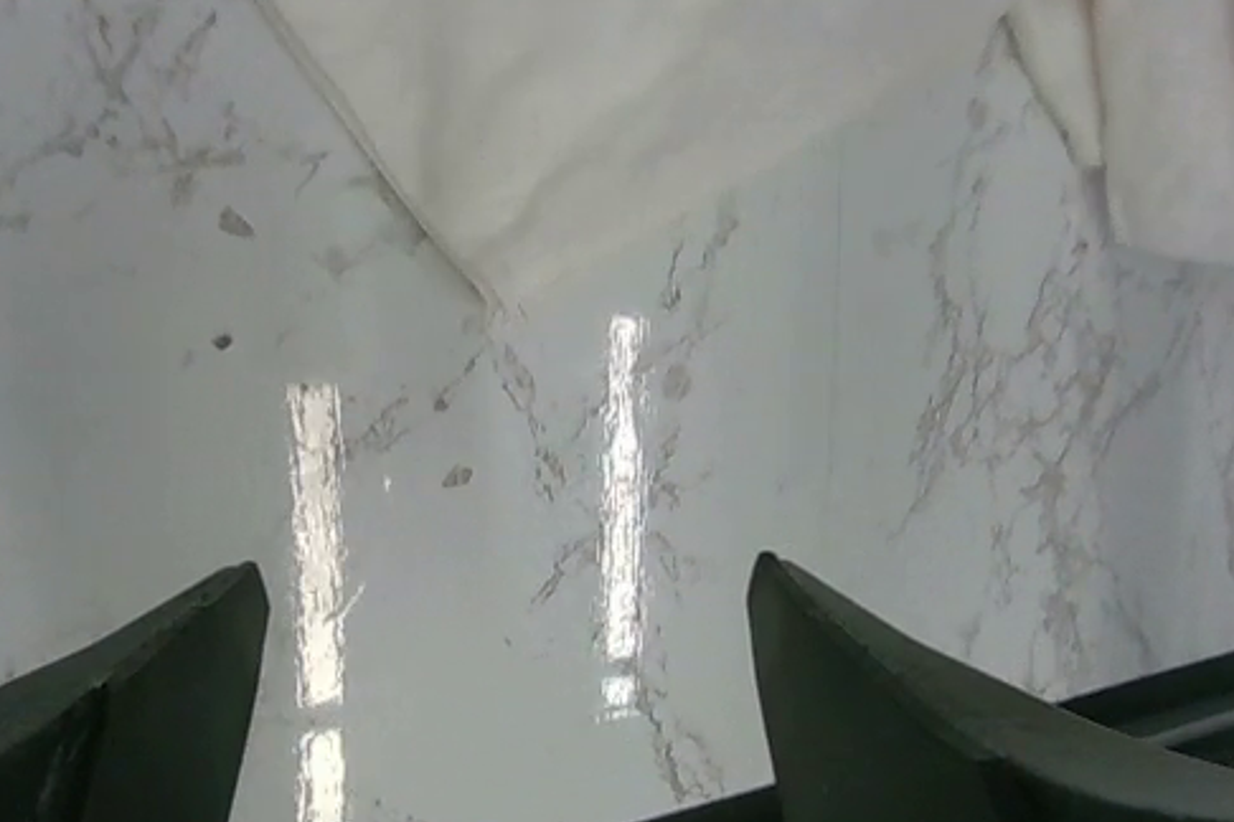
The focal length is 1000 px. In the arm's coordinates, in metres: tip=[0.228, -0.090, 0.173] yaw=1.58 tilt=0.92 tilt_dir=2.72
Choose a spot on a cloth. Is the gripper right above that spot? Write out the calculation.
Cloth: pixel (567, 41)
Spot straight below the gripper: (240, 488)
Offset right in the picture ≈ 0.107 m
Offset up in the picture ≈ 0.142 m
Picture right, in the arm's axes = (cos(yaw), sin(yaw)) = (cos(1.58), sin(1.58)) = (-0.009, 1.000)
Picture up, in the arm's axes = (-sin(yaw), cos(yaw)) = (-1.000, -0.009)
Move = offset right × picture right + offset up × picture up = 0.107 × (-0.009, 1.000) + 0.142 × (-1.000, -0.009) = (-0.143, 0.106) m
Target = tip + move = (0.228, -0.090) + (-0.143, 0.106) = (0.085, 0.016) m
Length of the move = √((-0.143)² + 0.106²) = 0.178 m
Lined up (within 0.02 m)? 0.178 ≥ 0.02, so no
